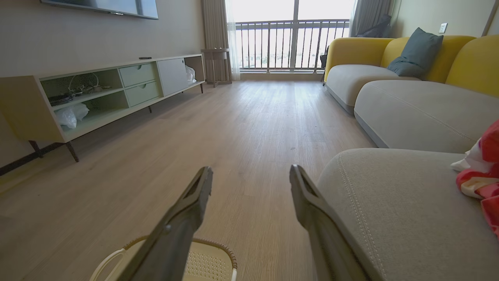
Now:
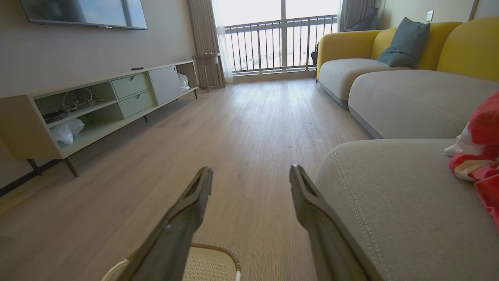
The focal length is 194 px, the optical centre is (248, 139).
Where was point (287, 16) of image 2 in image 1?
[299, 17]
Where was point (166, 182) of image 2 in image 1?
[166, 174]
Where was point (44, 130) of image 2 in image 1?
[48, 113]
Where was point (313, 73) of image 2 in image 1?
[321, 76]
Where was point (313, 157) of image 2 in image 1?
[315, 161]
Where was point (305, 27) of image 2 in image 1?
[317, 29]
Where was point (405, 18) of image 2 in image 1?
[418, 29]
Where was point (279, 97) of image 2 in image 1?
[285, 98]
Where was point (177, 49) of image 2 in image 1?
[186, 41]
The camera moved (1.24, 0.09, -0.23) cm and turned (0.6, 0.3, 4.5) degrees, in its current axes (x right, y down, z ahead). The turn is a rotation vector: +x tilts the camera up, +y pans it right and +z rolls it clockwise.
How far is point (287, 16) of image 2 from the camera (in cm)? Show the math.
Same point in image 1: (299, 17)
Lens distortion: small
Corrected for the turn = (299, 17) rotated by (-0.6, -0.3, -4.5) degrees = (288, 16)
Parallax in x = 288 - 287 = 1 px, too small to triangulate
Depth by eye: about 315.1 cm
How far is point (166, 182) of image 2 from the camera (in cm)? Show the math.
Same point in image 1: (166, 174)
Lens distortion: small
Corrected for the turn = (166, 174) rotated by (-0.6, -0.3, -4.5) degrees = (168, 183)
Parallax in x = 168 - 166 = 2 px, too small to triangulate
Depth by eye: about 100.4 cm
